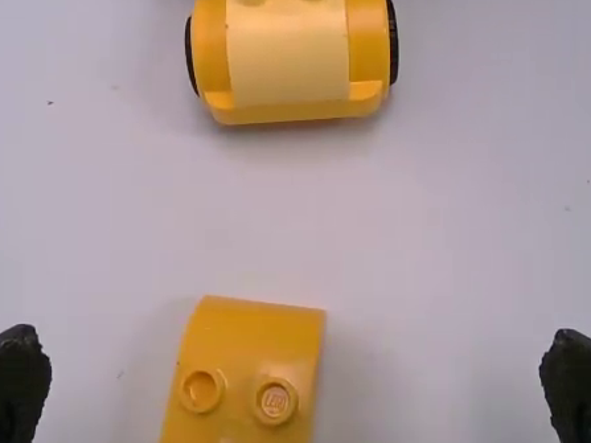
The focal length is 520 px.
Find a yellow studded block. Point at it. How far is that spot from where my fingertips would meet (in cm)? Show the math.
Where the fingertips would meet: at (292, 357), depth ≈ 9.5 cm
Yellow studded block: at (239, 417), depth ≈ 10.9 cm
Forward = object depth − fingertip depth = 10.9 − 9.5 = 1.4 cm
Right of the fingertips ≈ -1.1 cm
Down from the fingertips ≈ 1.8 cm
Total distance = √(forward² + right² + down²) = √(1.4² + (-1.1)² + 1.8²) = 2.5 cm
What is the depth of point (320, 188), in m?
0.154
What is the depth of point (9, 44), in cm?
19.0
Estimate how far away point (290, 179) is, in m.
0.156
